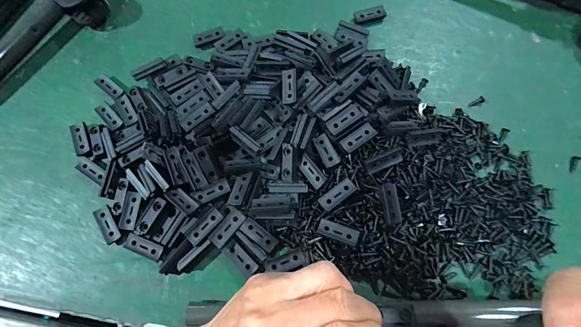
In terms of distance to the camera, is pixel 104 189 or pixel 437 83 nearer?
pixel 104 189

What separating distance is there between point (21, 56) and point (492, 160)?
1.681 feet

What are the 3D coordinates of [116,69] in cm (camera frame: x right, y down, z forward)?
(-18.7, -10.1, 34.9)

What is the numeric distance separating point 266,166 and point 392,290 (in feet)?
0.513

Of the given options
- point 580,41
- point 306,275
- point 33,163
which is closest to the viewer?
point 306,275

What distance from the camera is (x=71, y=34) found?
1.230ft

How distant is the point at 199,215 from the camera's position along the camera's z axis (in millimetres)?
289

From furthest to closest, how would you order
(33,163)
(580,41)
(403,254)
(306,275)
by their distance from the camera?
1. (580,41)
2. (33,163)
3. (403,254)
4. (306,275)

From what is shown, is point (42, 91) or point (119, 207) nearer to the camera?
point (119, 207)

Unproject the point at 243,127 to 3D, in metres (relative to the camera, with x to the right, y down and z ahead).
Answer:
(-0.045, -0.035, 0.312)

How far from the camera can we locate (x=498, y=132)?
325 millimetres

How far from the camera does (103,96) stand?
1.110ft

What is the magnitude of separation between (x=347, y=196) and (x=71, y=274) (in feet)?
0.844

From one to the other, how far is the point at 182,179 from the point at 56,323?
0.524ft

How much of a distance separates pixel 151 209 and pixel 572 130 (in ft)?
1.374

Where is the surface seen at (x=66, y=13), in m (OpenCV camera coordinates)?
(-0.254, -0.171, 0.368)

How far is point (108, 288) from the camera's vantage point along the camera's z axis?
0.285m

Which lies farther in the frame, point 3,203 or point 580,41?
point 580,41

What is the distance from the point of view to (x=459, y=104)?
1.115 feet

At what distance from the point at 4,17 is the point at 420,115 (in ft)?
1.570

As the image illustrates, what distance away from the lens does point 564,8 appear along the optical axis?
38.0 centimetres

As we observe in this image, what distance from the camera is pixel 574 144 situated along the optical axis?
0.321 meters

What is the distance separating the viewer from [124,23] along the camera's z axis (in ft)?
1.228
